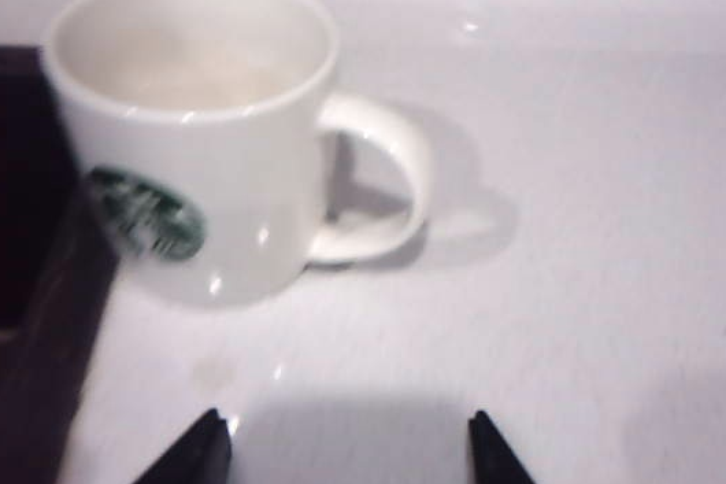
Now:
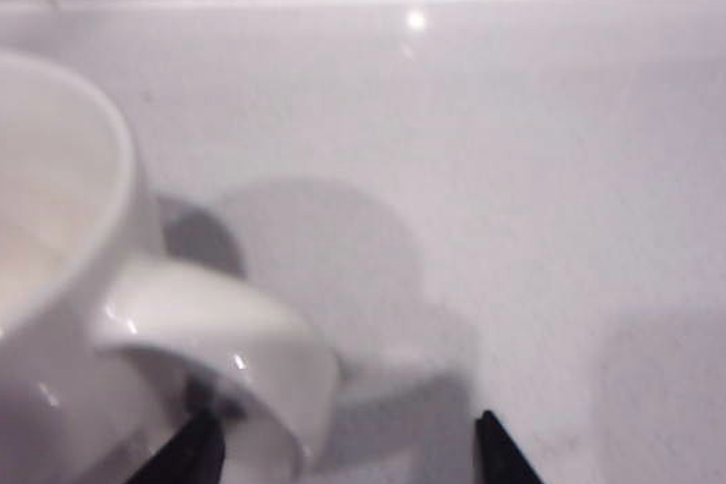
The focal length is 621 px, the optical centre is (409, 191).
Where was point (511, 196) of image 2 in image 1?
[550, 128]
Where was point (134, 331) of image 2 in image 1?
[338, 124]
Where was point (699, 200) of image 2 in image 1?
[695, 145]
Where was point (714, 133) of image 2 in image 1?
[716, 101]
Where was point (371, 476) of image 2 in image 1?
[442, 277]
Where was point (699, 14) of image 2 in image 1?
[720, 13]
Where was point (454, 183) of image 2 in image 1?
[507, 115]
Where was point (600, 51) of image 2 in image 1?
[633, 34]
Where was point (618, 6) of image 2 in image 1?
[652, 1]
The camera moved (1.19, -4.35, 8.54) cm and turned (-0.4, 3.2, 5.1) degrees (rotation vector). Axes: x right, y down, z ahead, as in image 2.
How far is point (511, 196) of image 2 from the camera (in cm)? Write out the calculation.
In image 1: (550, 128)
Lens distortion: small
Corrected for the turn = (550, 128) rotated by (0.4, -3.2, -5.1) degrees = (508, 114)
Parallax in y = 114 - 196 = -82 px
Pixels from centre = 114 - 191 = -77 px
Depth = (focal length * move down - pixels from centre * move ahead) / parallax = (621 * (-4.35) - (-77) * 8.54) / (-82) = (-2701.35 - (-657.58)) / (-82) = -2043.77 / (-82) = 24.9 cm
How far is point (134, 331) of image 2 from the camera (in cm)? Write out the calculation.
In image 1: (338, 124)
Lens distortion: small
Corrected for the turn = (338, 124) rotated by (0.4, -3.2, -5.1) degrees = (297, 127)
Parallax in y = 127 - 331 = -204 px
Pixels from centre = 127 - 191 = -64 px
Depth = (focal length * move down - pixels from centre * move ahead) / parallax = (621 * (-4.35) - (-64) * 8.54) / (-204) = (-2701.35 - (-546.56)) / (-204) = -2154.79 / (-204) = 10.6 cm
